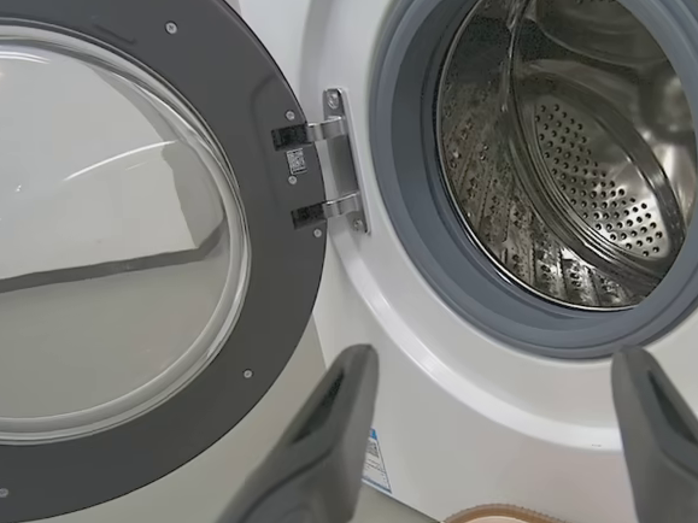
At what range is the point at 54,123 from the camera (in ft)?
1.46

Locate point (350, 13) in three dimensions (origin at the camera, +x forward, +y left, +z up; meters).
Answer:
(0.506, -0.001, 0.209)

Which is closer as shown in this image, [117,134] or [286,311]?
[117,134]

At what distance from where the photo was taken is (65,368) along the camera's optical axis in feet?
1.61

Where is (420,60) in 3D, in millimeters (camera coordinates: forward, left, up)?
(503, -59, 172)

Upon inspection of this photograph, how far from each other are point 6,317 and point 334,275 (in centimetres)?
28.9

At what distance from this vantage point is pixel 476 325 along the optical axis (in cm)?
54.6

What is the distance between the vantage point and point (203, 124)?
0.49m

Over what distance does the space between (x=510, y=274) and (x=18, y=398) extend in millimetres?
423

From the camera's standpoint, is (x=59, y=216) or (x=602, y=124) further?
(x=602, y=124)

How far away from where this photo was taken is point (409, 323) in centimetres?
61.2

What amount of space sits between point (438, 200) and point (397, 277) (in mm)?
88

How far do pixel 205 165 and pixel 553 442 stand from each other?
0.37m

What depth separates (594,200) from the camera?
0.72 metres

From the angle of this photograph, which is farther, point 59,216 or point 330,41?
point 330,41

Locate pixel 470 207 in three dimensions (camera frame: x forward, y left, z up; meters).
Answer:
(0.708, -0.146, 0.066)

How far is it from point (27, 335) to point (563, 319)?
42.0cm

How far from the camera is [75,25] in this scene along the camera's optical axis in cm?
44.1

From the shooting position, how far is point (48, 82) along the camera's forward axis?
0.44 meters

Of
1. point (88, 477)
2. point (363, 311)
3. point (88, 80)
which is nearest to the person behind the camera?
point (88, 80)

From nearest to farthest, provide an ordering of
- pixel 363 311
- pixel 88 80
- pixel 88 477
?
pixel 88 80 < pixel 88 477 < pixel 363 311

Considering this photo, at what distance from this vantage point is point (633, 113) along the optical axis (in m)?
0.65

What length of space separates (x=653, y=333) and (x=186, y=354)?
0.38 m
